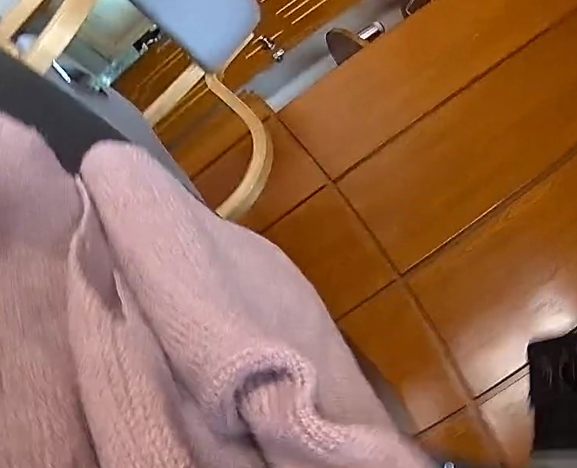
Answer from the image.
- From where this photo was taken, how far away is the spot at pixel (226, 193)?
- Approximately 1.67 m.
- What's the distance to the spot at pixel (465, 41) from the camera position?
- Approximately 1.50 m.
- What's the additional depth of the spot at pixel (224, 43) compared with the spot at pixel (114, 124)?
- Approximately 0.30 m.
